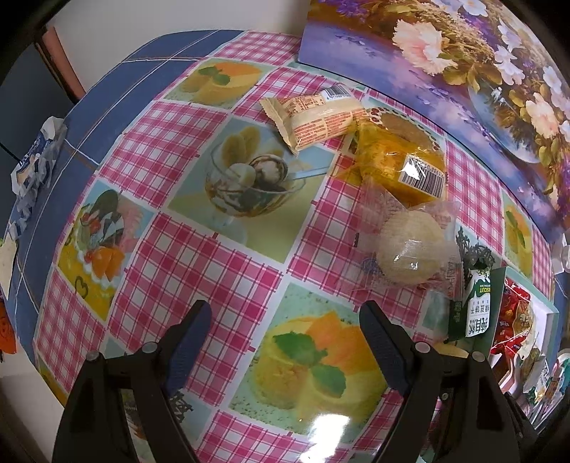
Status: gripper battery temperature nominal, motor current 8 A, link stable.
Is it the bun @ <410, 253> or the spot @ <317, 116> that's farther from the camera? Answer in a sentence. The more distant is the spot @ <317, 116>.
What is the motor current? 8 A
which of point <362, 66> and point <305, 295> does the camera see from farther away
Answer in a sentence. I think point <362, 66>.
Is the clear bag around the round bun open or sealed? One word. sealed
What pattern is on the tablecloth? Pink and white checks with fruit pictures
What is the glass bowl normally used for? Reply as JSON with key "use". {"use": "holding food"}
